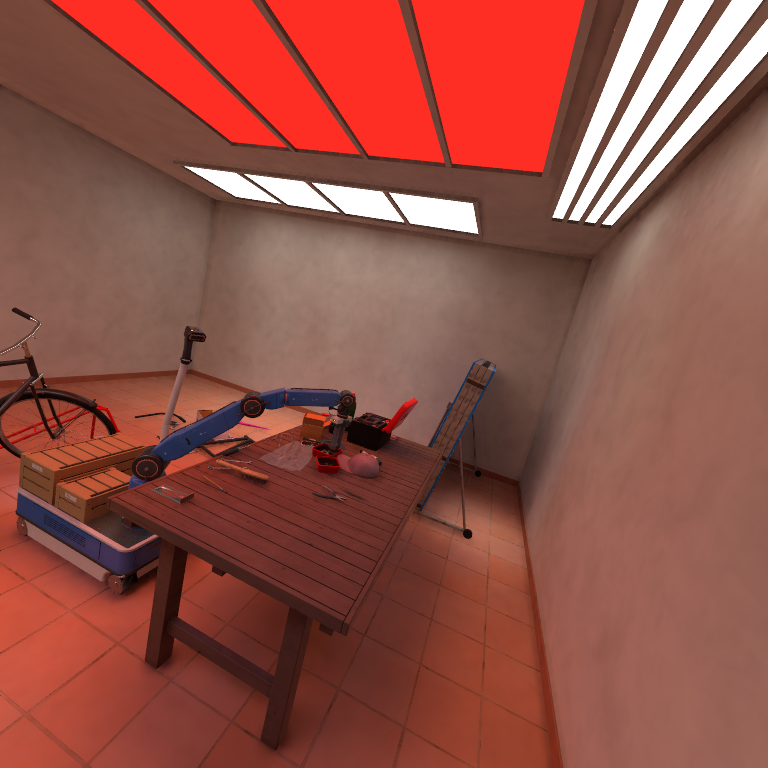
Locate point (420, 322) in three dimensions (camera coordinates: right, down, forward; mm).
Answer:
(469, -791, 4451)

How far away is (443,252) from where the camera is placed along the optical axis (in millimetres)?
4283

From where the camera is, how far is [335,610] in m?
1.004

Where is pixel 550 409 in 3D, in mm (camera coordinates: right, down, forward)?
(1747, 268, 3633)

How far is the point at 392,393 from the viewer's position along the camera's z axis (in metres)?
4.656

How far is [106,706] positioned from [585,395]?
296.4 cm

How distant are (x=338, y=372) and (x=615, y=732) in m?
4.223

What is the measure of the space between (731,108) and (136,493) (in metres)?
2.801

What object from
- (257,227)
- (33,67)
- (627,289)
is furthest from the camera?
(257,227)

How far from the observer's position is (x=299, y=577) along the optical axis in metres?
1.091

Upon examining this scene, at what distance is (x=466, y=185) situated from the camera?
9.031ft

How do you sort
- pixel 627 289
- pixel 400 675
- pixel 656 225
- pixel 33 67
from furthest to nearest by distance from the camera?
pixel 33 67 → pixel 627 289 → pixel 656 225 → pixel 400 675

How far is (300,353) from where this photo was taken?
504.4 centimetres

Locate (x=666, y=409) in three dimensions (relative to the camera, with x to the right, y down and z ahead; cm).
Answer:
(110.3, 10.0, 135.2)

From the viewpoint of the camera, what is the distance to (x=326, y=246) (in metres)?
4.765

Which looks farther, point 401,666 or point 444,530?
point 444,530

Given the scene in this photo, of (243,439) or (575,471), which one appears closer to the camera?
(575,471)

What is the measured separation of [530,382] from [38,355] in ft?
18.057

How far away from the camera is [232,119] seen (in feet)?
8.488

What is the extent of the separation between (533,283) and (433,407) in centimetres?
189.0

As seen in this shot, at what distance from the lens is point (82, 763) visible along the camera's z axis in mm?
1091

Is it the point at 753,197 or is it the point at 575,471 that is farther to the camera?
the point at 575,471

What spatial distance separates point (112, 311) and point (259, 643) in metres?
4.457
